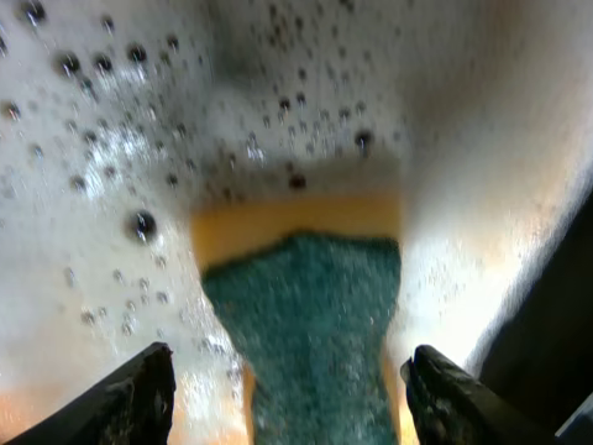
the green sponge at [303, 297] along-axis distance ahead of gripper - 0.9 in
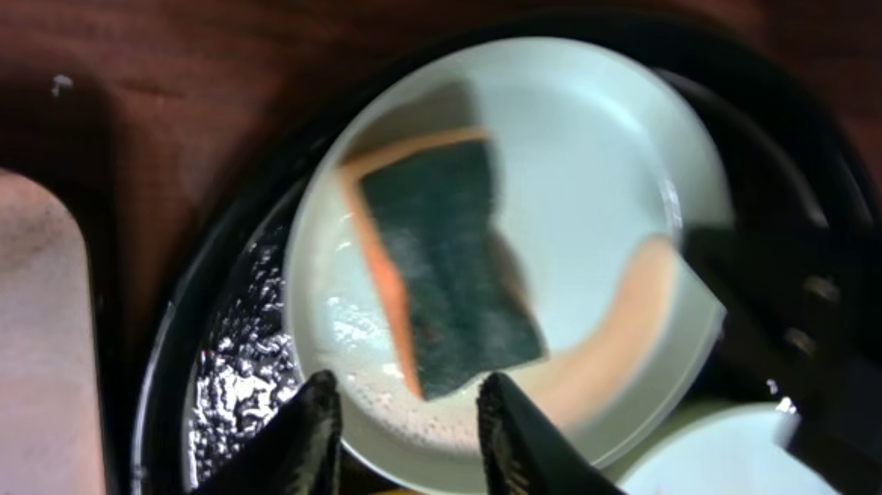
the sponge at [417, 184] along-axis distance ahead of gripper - 3.5 in
